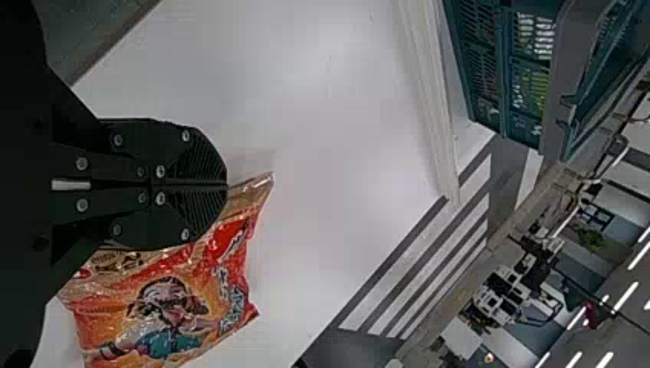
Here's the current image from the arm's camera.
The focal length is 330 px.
Prompt: how far away is pixel 276,175 from the camera in this shot
(Unit: metres) Just the number.
Response: 0.35

Prompt: Could you estimate how far pixel 158,77 is from the camera? (Unit: metres) Just the number.
Response: 0.23

Prompt: Of pixel 459,34 and pixel 325,338, which has the smaller depth?
Response: pixel 459,34

Prompt: Find the distance between pixel 523,223 and the camera. (Unit: metres) Just the number.
Response: 6.52

Prompt: Do you think pixel 371,339 or pixel 423,223 is closer to the camera?
Response: pixel 423,223

Prompt: How much distance lies between pixel 423,223 and pixel 158,77, point to point? (Unit: metres) Just the number.
Response: 3.07

Prompt: What's the straight distance from pixel 459,34 over to pixel 276,175? (Unit: metres) Just the number.
Response: 0.29

